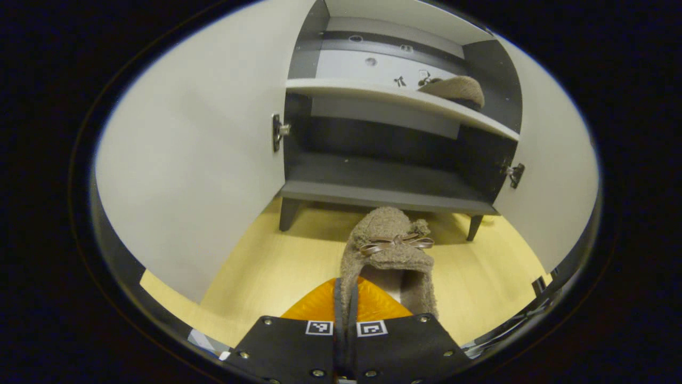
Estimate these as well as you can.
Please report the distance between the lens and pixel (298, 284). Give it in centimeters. Maybe 23.9 centimeters.
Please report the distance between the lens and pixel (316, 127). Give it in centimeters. Maybe 46.1 centimeters.
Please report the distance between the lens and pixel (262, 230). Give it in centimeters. Maybe 34.1 centimeters.
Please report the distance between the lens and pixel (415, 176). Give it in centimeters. Maybe 37.9 centimeters.
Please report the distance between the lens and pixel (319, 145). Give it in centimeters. Maybe 49.2 centimeters.
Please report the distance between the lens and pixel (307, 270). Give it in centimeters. Maybe 26.8 centimeters.
